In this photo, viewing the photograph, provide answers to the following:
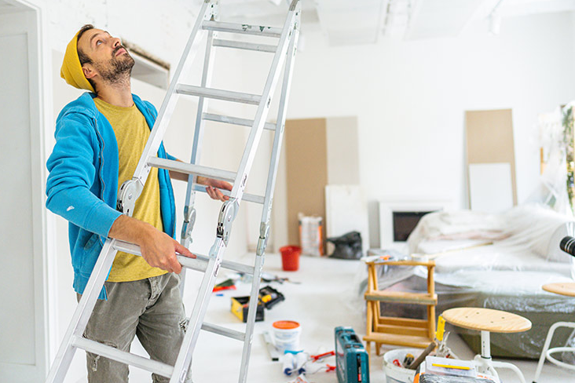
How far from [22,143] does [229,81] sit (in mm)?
4178

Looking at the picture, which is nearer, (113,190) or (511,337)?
(113,190)

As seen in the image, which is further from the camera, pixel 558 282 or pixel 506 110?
pixel 506 110

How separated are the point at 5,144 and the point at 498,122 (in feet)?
20.7

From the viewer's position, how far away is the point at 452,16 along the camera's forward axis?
5584 mm

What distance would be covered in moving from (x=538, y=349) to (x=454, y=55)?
198 inches

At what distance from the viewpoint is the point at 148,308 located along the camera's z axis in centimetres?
159

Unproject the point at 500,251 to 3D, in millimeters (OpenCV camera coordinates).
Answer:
(1810, 513, 4130)

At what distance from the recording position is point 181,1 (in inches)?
194

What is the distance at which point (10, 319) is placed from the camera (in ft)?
8.58

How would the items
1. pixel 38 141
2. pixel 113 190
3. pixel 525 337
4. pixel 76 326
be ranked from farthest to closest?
pixel 525 337
pixel 38 141
pixel 113 190
pixel 76 326

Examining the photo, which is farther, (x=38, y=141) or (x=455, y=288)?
(x=455, y=288)

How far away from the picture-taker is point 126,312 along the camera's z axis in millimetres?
1475

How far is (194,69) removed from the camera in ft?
16.5

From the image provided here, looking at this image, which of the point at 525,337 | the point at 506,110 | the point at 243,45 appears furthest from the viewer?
the point at 506,110

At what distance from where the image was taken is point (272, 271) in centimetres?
592

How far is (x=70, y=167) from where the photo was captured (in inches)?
48.7

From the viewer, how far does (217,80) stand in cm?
583

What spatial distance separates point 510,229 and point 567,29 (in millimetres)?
3707

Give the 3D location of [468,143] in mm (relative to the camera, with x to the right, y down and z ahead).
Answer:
(2571, -685, 6914)

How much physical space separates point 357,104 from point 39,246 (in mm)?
5471

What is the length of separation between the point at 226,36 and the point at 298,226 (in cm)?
295

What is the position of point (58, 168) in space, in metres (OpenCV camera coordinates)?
(-0.61, -0.06, 1.23)
